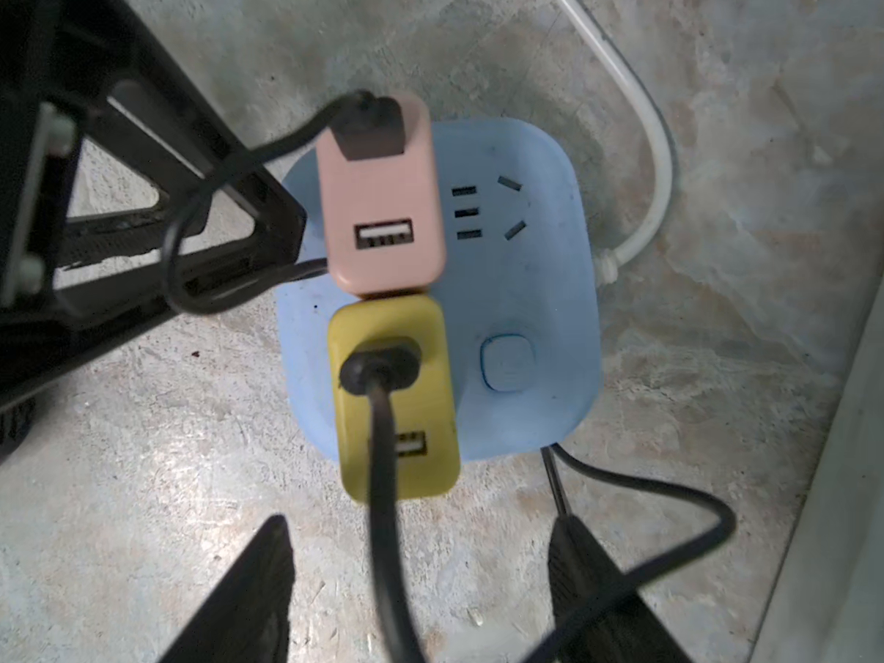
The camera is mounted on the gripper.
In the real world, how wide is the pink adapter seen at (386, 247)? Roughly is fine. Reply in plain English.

Approximately 25 millimetres.

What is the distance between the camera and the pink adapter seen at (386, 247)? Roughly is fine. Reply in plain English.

Somewhere near 102 millimetres.

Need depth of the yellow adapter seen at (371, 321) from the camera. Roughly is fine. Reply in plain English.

Around 103 millimetres.

